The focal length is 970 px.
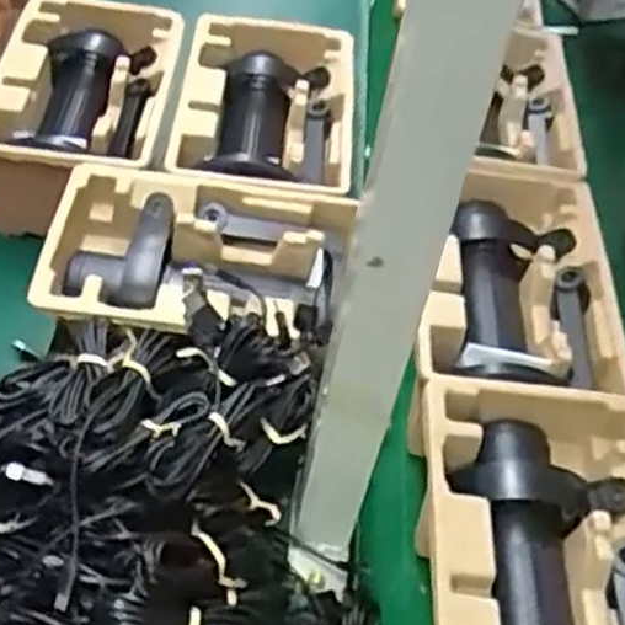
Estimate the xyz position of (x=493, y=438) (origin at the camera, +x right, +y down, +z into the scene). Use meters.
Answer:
(0.116, 0.080, 0.642)

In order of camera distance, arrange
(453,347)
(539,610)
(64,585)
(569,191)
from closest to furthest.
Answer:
(64,585), (539,610), (453,347), (569,191)

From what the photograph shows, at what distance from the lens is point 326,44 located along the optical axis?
875 mm

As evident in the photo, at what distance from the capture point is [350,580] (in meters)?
0.639

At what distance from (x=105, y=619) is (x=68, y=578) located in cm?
2.8

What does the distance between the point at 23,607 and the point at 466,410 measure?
0.305 meters

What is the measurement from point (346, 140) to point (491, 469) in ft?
1.100

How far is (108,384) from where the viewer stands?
0.573 meters

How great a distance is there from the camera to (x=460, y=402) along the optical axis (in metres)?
0.659

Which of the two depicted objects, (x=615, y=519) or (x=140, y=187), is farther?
(x=140, y=187)

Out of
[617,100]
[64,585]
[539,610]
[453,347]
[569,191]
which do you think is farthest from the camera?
[617,100]

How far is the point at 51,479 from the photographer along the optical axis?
56.9 cm

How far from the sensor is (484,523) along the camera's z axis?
57.9cm

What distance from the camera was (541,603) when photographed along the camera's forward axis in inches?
23.62

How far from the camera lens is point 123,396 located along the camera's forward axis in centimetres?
56.8

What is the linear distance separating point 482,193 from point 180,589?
0.424m

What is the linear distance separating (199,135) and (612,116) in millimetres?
541

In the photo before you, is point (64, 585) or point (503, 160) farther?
point (503, 160)

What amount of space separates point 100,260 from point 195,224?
7.4cm

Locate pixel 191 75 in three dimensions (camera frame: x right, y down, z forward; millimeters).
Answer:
(-105, -205, 824)

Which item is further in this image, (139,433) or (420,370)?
(420,370)

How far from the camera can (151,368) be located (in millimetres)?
599

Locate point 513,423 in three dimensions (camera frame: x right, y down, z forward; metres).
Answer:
(0.134, 0.073, 0.664)
